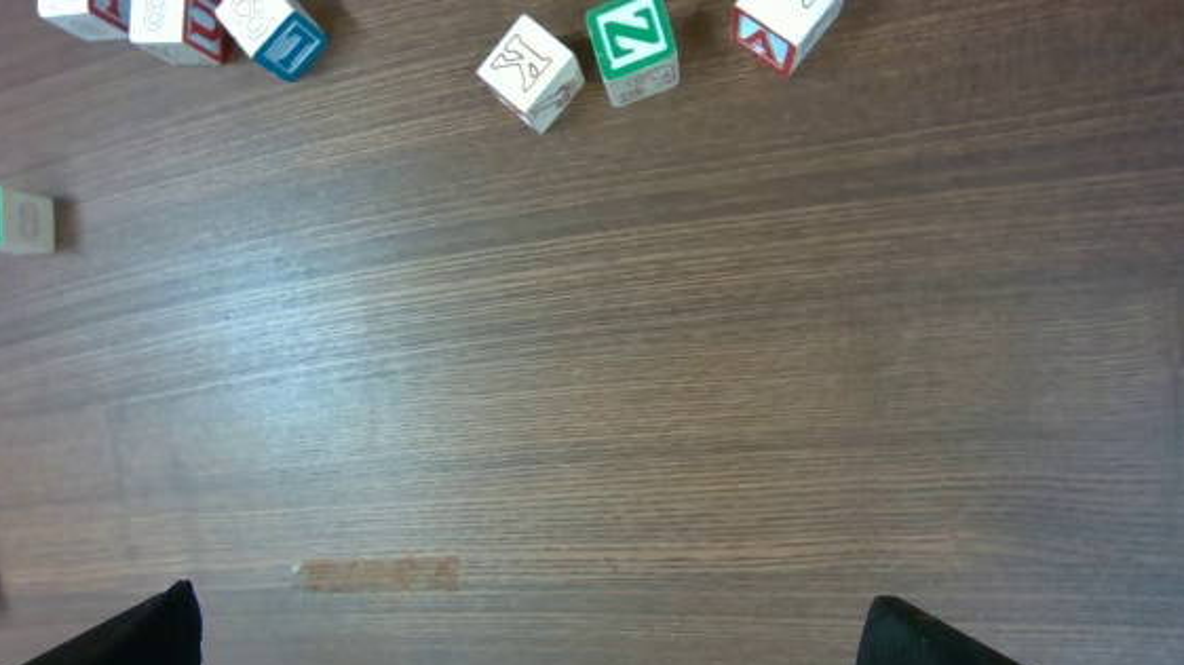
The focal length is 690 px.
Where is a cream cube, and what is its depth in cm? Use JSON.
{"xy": [528, 72], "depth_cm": 27.4}
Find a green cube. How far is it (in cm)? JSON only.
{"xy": [627, 45], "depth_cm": 26.4}
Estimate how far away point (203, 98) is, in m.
0.34
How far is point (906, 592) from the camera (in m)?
0.28
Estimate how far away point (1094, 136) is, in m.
0.25
